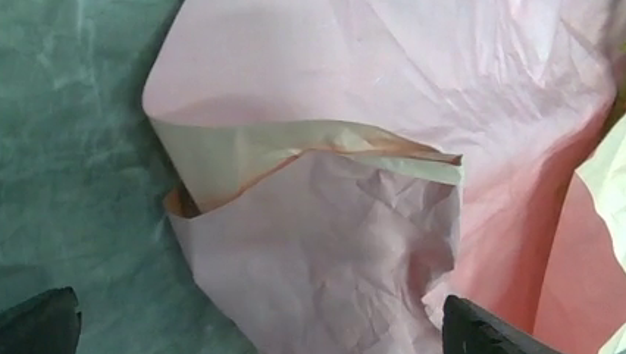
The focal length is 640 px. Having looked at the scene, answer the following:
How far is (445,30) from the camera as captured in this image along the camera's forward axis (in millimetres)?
250

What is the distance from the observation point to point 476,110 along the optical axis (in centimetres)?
26.5

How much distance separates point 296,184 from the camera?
0.153m

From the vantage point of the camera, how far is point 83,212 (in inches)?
6.35

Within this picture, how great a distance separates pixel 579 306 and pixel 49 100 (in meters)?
0.242

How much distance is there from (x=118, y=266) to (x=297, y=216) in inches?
2.12

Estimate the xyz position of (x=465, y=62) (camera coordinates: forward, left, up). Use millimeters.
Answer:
(260, -60, 45)

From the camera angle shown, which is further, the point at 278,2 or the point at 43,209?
the point at 278,2

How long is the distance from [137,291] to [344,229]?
0.214ft

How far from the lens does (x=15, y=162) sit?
0.481 ft

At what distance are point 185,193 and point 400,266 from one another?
0.211 ft

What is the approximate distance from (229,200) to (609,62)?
9.95 inches

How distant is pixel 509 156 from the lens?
28.0cm

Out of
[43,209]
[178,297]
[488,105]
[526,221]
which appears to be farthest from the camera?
[526,221]

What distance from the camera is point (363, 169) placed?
146mm

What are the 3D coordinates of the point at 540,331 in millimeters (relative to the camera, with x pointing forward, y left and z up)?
(299, -107, -73)

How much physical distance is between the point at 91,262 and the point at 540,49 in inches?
8.77

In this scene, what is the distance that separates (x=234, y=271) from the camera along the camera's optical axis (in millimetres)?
171

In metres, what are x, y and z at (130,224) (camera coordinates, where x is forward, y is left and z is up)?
(0.172, 0.050, -0.013)

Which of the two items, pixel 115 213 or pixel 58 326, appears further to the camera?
pixel 115 213

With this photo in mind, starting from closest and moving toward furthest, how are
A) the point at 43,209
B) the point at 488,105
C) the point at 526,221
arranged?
the point at 43,209, the point at 488,105, the point at 526,221

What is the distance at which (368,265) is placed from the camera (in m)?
0.157

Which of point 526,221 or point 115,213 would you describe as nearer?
point 115,213
